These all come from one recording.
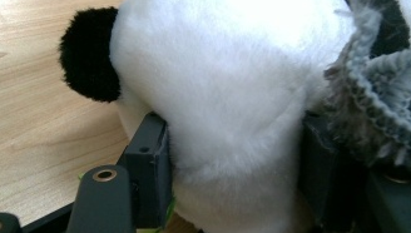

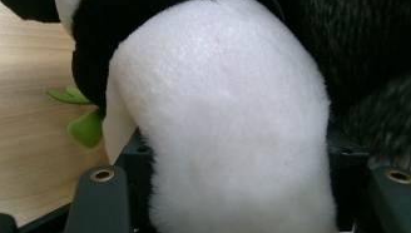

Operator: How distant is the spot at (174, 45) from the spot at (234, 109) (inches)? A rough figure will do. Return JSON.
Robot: {"answer_in": 1}
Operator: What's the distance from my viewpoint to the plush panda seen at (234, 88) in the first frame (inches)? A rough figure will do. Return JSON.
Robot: {"answer_in": 3}
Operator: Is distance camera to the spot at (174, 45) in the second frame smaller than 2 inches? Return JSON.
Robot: {"answer": false}
